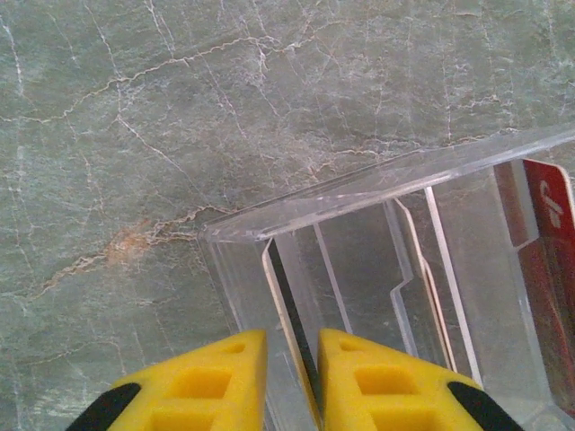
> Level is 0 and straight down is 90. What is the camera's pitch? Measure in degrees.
78 degrees
